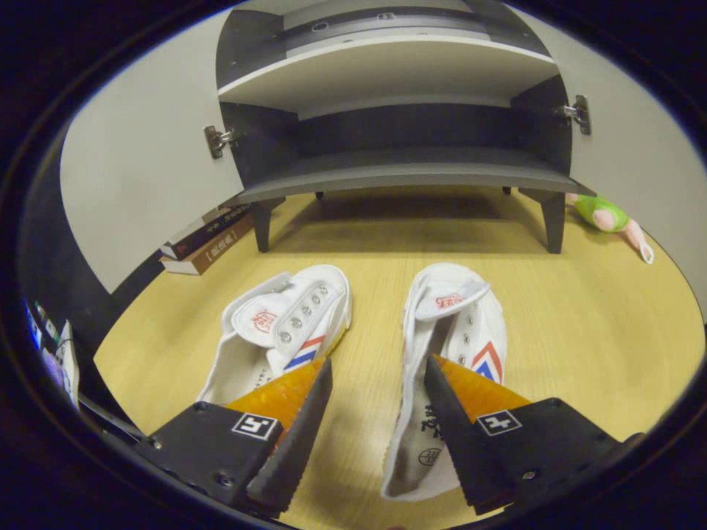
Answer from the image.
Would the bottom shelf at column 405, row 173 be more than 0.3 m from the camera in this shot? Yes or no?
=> No.
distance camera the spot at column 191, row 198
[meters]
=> 0.227
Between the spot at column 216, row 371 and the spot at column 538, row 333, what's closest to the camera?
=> spot at column 216, row 371
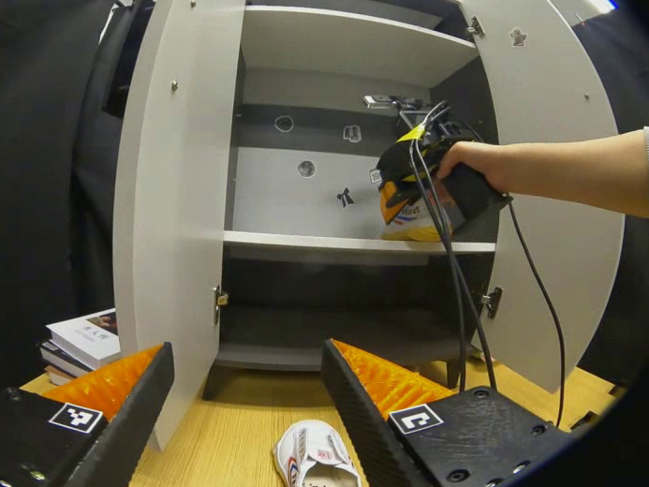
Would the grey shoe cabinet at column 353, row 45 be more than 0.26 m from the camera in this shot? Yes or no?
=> Yes.
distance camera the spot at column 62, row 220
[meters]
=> 0.546
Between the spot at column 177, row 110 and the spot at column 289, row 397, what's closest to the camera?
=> spot at column 177, row 110
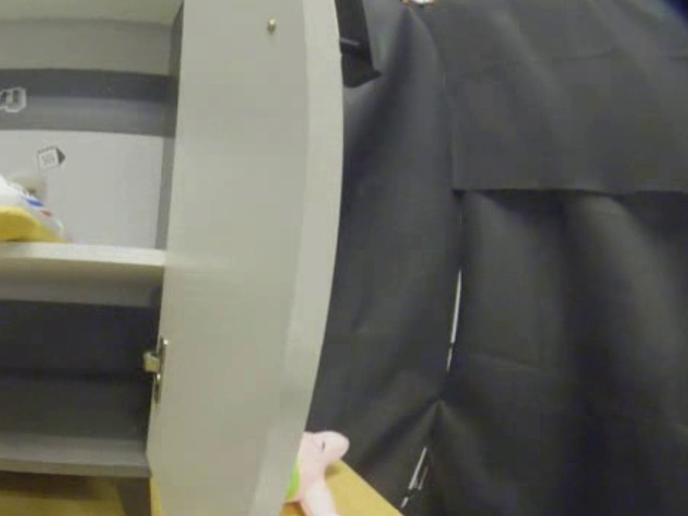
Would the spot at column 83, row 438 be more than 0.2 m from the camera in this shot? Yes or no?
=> Yes.
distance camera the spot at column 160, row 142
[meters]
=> 0.634
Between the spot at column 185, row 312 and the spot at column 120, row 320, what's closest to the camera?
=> spot at column 185, row 312
